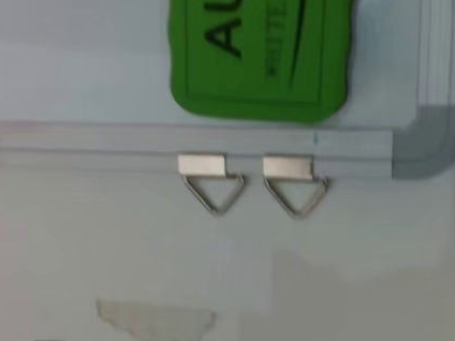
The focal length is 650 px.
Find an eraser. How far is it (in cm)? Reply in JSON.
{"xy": [260, 20], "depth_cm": 22.7}
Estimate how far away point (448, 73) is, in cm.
24.1
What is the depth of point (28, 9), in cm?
27.0
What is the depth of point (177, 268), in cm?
28.7
